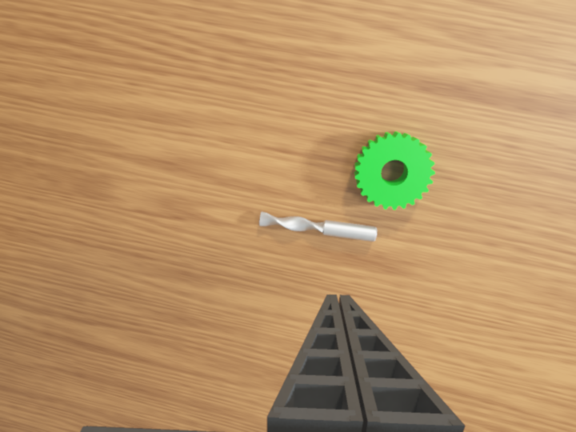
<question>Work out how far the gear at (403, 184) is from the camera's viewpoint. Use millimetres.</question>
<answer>Looks like 208 millimetres.</answer>
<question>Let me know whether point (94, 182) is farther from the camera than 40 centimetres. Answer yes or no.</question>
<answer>no</answer>
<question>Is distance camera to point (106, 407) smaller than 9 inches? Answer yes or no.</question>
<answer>no</answer>
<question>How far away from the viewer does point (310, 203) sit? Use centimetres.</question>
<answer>Approximately 23.4 centimetres.</answer>
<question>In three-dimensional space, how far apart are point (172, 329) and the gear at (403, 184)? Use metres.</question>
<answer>About 0.197 metres apart.</answer>
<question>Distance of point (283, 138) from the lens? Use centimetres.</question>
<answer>Roughly 22.4 centimetres from the viewpoint.</answer>
